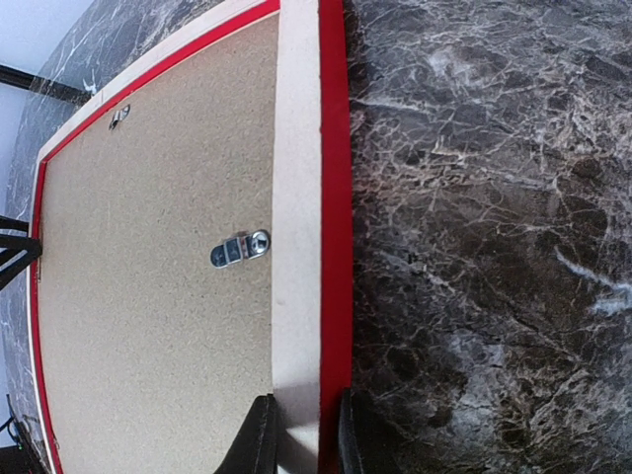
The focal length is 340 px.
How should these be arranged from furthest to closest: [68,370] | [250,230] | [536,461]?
1. [68,370]
2. [250,230]
3. [536,461]

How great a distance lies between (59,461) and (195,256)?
338 millimetres

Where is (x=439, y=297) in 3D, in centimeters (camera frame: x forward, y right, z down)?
(8.8, 3.7, 1.7)

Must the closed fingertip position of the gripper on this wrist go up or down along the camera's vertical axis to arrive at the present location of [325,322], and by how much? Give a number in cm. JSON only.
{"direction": "up", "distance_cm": 3.0}

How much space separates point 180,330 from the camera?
0.426 ft

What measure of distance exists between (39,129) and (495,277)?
0.54 m

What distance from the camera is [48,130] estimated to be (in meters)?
0.32

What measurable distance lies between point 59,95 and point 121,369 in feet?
1.20

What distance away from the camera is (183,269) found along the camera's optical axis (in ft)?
0.43

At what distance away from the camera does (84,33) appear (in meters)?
0.31

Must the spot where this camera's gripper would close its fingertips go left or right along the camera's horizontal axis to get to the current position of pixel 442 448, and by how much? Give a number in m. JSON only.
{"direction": "right", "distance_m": 0.040}

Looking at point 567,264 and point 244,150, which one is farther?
point 244,150

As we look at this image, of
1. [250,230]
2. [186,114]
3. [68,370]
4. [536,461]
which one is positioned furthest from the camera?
[68,370]

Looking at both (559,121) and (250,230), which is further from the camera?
(250,230)

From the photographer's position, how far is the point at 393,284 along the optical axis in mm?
95

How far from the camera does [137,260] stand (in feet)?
0.49

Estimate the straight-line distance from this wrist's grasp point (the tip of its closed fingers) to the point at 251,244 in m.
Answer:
0.06

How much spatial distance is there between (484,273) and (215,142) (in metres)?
0.10

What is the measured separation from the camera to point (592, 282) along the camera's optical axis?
2.57 inches

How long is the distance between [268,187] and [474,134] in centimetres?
6.7

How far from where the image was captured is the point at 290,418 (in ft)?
0.28

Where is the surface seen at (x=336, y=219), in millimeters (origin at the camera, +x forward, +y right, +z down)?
(94, 8, -5)

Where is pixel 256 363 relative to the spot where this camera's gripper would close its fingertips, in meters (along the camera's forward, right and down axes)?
(0.015, -0.018, -0.009)

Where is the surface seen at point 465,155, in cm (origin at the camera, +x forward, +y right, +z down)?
(8.6, 4.5, -2.3)

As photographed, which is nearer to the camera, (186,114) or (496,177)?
(496,177)

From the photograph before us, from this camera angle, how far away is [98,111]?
0.615 ft

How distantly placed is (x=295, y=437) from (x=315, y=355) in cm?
2.7
